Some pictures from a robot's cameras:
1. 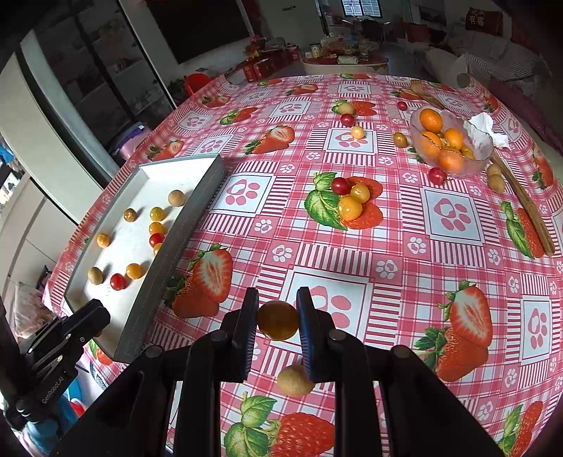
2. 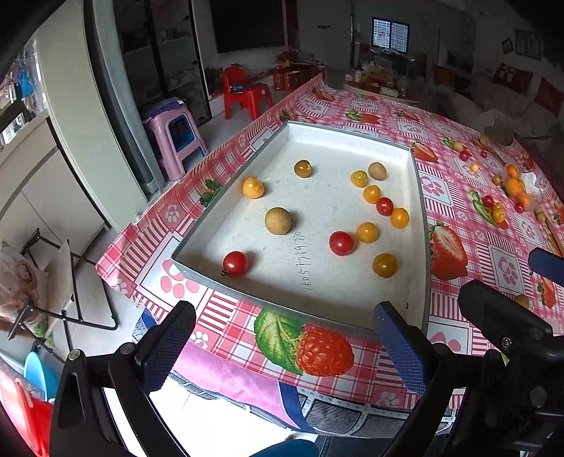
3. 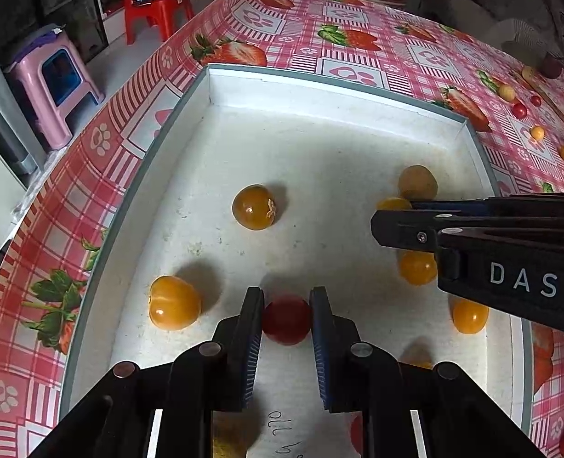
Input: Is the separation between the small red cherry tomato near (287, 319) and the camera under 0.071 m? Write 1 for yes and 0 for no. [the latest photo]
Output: 0
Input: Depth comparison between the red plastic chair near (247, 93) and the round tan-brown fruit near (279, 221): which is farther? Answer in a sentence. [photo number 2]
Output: Out of the red plastic chair near (247, 93) and the round tan-brown fruit near (279, 221), the one further from the camera is the red plastic chair.
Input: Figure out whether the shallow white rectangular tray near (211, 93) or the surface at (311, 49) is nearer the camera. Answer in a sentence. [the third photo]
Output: For the surface at (311, 49) versus the shallow white rectangular tray near (211, 93), closer to the camera is the shallow white rectangular tray near (211, 93).
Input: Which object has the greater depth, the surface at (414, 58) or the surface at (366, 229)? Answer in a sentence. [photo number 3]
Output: Depth comparison of the surface at (414, 58) and the surface at (366, 229): the farther is the surface at (414, 58).
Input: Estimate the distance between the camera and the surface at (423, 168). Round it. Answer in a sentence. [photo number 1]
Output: From where the picture was taken, the surface at (423, 168) is about 0.22 m away.
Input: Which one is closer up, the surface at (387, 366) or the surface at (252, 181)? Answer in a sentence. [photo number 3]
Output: Of the two, the surface at (387, 366) and the surface at (252, 181), the one nearest the camera is the surface at (387, 366).
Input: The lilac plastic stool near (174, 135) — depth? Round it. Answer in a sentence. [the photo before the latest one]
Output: From the lens, the lilac plastic stool near (174, 135) is about 1.23 m away.
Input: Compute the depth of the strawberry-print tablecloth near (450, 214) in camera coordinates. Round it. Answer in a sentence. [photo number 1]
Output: The strawberry-print tablecloth near (450, 214) has a depth from the camera of 0.17 m.
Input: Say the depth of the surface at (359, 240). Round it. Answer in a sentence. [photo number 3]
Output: The photo places the surface at (359, 240) at a depth of 0.15 m.
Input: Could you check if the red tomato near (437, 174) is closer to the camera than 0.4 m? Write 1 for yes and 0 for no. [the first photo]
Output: 1
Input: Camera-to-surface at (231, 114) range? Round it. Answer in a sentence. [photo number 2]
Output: The photo places the surface at (231, 114) at a depth of 1.92 m.
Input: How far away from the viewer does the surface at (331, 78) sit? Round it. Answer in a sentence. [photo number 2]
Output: The camera is separated from the surface at (331, 78) by 3.15 m.
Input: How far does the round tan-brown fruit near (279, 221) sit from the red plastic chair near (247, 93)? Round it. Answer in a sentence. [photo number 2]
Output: The red plastic chair near (247, 93) and the round tan-brown fruit near (279, 221) sit about 1.95 m from each other.
